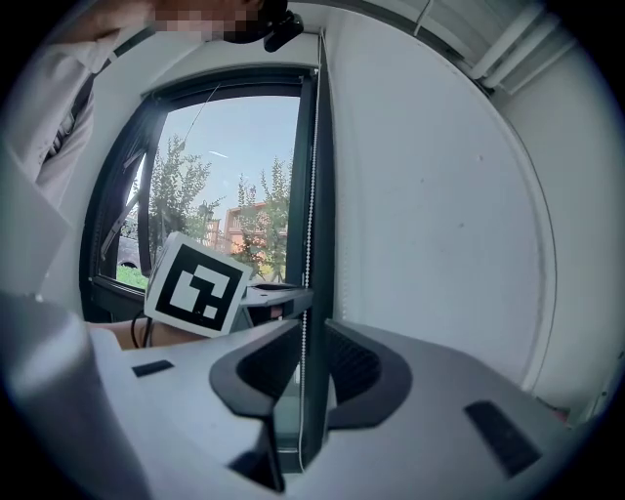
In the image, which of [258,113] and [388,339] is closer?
[388,339]

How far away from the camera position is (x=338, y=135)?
25.7 centimetres

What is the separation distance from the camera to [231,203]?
0.451 meters

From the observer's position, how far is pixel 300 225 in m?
0.275

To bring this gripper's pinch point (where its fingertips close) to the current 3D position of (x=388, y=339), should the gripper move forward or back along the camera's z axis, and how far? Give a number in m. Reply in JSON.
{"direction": "back", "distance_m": 0.042}

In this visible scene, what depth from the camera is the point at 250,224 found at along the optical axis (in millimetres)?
461

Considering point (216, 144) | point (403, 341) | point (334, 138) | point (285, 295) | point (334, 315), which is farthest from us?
point (216, 144)

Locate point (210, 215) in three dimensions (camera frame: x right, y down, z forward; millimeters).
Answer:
(-360, -109, 445)

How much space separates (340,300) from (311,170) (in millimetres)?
262

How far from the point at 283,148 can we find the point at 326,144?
0.879ft

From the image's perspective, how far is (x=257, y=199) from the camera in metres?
0.461

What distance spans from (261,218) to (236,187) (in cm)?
14.0

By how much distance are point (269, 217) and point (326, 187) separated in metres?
0.271

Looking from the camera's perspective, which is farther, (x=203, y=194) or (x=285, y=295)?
(x=203, y=194)

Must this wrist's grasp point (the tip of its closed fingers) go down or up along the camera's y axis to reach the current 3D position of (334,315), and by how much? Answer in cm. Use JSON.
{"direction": "down", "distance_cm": 5.7}

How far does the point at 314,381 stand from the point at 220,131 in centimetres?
78.6

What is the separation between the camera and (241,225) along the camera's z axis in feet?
1.502

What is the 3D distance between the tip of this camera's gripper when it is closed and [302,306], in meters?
0.085

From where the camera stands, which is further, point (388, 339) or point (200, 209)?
point (200, 209)

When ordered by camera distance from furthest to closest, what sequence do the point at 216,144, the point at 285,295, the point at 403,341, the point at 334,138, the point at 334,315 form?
the point at 216,144 → the point at 334,138 → the point at 334,315 → the point at 285,295 → the point at 403,341

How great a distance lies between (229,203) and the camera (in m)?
0.450

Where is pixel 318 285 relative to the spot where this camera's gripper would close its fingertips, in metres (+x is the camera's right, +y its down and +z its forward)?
(0.014, 0.009, 0.122)

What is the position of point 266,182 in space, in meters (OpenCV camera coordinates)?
(-0.162, -0.218, 0.460)

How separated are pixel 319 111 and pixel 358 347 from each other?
433mm

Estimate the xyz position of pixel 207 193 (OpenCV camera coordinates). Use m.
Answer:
(-0.375, -0.186, 0.436)

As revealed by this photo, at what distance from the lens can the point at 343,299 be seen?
206 millimetres

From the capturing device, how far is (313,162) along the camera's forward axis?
11.14 inches
